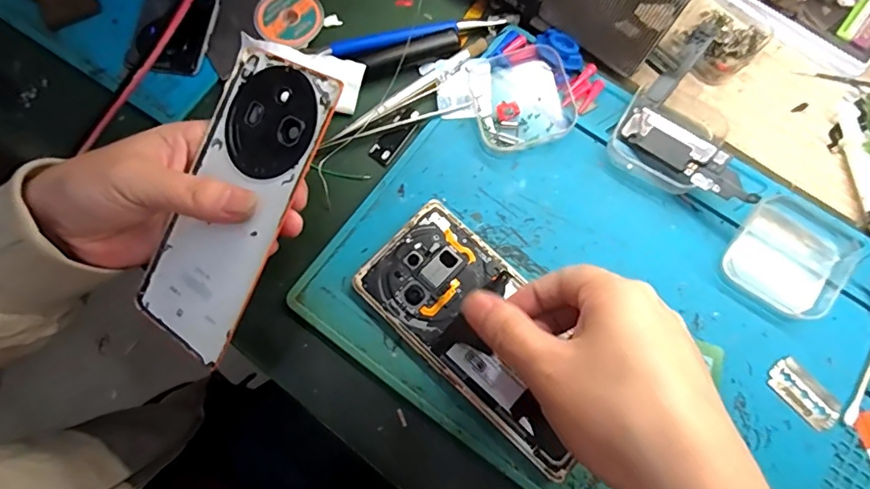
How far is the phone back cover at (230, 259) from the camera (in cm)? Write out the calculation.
Edges: (296, 62), (171, 335)
Actual span: about 15.9 cm
Apparent span = sqrt((296 - 171)^2 + (335 - 62)^2) = 300 px
Focal length: about 500 px
Distance from the camera = focal length * actual span / apparent span = 500 * 15.9 / 300 = 26.5 cm
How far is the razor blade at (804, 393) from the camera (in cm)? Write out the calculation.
Edges: (772, 365), (835, 424)
Actual span: about 5.0 cm
Apparent span = sqrt((835 - 772)^2 + (424 - 365)^2) = 86 px
Distance from the camera = focal length * actual span / apparent span = 500 * 5.0 / 86 = 29.1 cm
